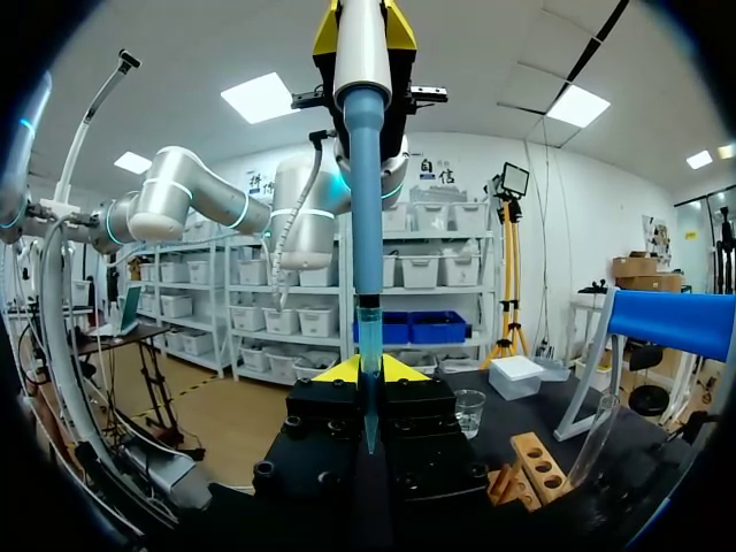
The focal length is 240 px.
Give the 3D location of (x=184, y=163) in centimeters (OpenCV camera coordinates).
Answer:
(-36.4, -20.3, 33.0)

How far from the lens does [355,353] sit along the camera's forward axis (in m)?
1.865

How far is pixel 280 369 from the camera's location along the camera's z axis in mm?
1902

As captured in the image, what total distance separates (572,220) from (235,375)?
4.104 m

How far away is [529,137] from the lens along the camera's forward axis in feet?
6.966

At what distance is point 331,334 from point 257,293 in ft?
3.573

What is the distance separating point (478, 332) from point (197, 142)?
12.068ft

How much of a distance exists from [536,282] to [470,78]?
81.65 inches

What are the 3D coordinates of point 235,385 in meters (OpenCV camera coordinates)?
(-1.321, 1.122, 1.858)

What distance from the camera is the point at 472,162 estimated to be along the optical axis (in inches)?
89.85

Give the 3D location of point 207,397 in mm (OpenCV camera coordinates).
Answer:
(-1432, 1114, 1519)

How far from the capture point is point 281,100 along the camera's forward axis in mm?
1686

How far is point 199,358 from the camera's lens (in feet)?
6.824

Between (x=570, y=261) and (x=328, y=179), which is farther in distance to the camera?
(x=570, y=261)

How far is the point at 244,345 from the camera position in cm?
222.8

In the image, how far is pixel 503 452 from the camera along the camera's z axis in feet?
0.896

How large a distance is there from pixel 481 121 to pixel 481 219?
123.1 centimetres

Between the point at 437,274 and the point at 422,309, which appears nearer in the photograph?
the point at 437,274

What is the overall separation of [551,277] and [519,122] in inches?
67.94

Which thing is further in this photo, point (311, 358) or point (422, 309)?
point (422, 309)

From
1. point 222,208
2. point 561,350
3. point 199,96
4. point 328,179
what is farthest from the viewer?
point 561,350

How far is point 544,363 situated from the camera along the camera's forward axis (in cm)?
54.4

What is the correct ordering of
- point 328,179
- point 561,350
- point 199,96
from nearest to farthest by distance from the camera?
point 328,179 < point 199,96 < point 561,350
